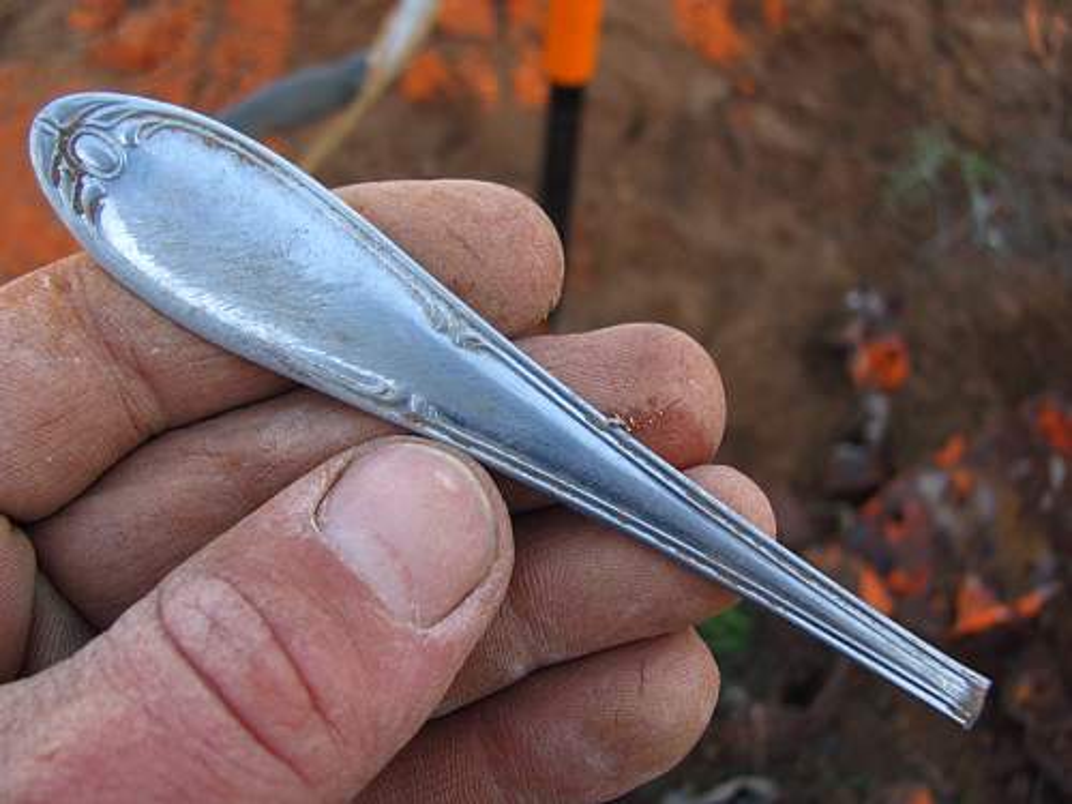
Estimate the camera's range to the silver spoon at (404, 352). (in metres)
0.148m
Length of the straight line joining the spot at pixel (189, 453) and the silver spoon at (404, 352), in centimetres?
2.4cm
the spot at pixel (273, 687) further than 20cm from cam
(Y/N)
N
